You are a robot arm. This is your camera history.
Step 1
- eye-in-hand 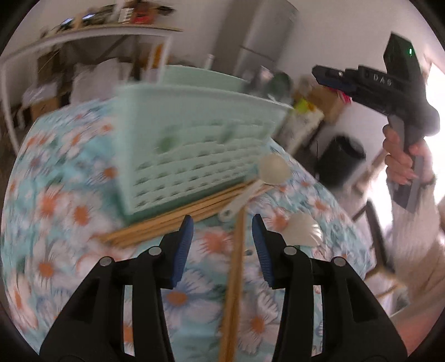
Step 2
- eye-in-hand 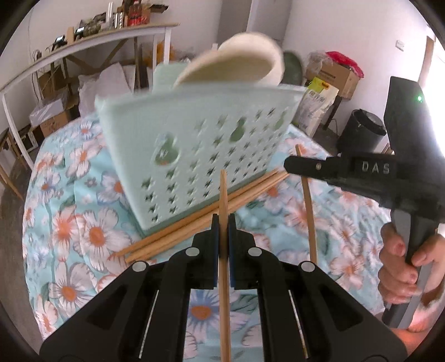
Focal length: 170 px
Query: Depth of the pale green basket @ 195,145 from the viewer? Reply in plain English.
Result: The depth at the pale green basket @ 195,145 is 11.2 cm.
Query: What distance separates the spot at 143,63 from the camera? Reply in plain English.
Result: The depth of the spot at 143,63 is 130.4 cm.
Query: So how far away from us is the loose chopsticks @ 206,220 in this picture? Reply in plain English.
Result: Looking through the camera, the loose chopsticks @ 206,220 are about 17.5 cm away.
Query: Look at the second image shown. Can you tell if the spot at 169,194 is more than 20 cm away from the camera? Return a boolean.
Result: False
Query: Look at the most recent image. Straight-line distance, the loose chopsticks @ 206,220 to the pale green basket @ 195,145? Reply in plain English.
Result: The real-world distance between the loose chopsticks @ 206,220 and the pale green basket @ 195,145 is approximately 9.2 cm.
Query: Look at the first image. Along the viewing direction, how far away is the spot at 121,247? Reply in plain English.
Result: The spot at 121,247 appears at a camera distance of 12.9 cm.
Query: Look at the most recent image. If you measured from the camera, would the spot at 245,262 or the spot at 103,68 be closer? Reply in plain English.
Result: Comparing how far the spot at 245,262 and the spot at 103,68 are from the camera, the nearer is the spot at 245,262.
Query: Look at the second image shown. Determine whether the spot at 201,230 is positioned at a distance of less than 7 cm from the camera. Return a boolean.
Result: False
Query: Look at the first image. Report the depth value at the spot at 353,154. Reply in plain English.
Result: The range from the camera to the spot at 353,154 is 121.4 cm.
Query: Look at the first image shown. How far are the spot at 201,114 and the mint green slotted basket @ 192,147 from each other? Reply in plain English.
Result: distance from the spot at 201,114 to the mint green slotted basket @ 192,147 is roughly 3.1 cm
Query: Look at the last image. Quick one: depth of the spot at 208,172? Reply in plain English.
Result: The distance from the camera to the spot at 208,172 comes out to 14.7 cm.
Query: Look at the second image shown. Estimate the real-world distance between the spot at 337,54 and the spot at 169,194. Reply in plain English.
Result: The 3D distance between the spot at 337,54 and the spot at 169,194 comes to 183.8 cm.
